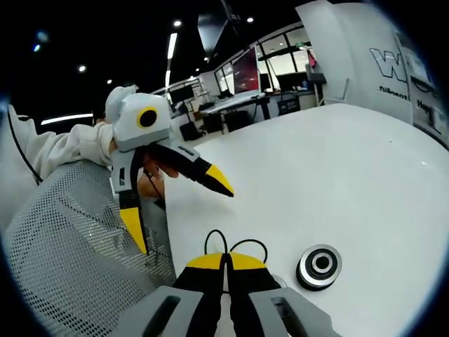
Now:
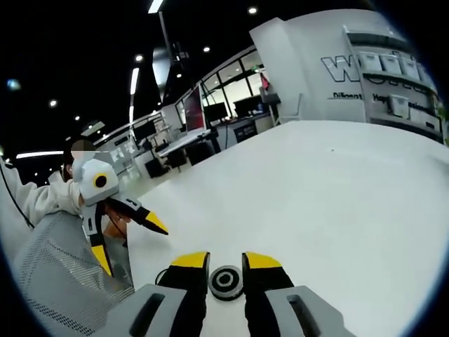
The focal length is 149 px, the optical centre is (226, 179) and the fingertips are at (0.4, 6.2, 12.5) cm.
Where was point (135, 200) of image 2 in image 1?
[190, 149]
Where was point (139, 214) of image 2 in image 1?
[196, 167]
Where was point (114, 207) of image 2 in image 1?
[157, 157]
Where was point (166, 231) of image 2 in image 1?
[231, 191]
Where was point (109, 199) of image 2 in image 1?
[154, 146]
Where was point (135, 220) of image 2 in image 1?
[187, 176]
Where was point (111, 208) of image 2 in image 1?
[154, 158]
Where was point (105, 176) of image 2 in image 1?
[156, 111]
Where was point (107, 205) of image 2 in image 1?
[148, 154]
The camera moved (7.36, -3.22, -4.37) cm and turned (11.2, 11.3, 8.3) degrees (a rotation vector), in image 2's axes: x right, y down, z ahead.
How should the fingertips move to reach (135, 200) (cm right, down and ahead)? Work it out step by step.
Match in image 1: (190, 149)
Lens distortion: too large to triangulate
Depth ≈ 23.4 cm
Right of the camera ≈ -16.6 cm
Down from the camera ≈ 3.8 cm
Offset = (right, down, depth) - fingertips = (-16.6, 3.8, 23.4) - (0.4, 6.2, 12.5) = (-17.0, -2.4, 10.9) cm
Between the fingers? no
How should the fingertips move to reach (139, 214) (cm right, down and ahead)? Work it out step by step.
Match in image 1: (196, 167)
Lens distortion: too large to triangulate
Depth ≈ 21.9 cm
Right of the camera ≈ -14.9 cm
Down from the camera ≈ 5.9 cm
Offset = (right, down, depth) - fingertips = (-14.9, 5.9, 21.9) - (0.4, 6.2, 12.5) = (-15.3, -0.3, 9.4) cm
Between the fingers? no
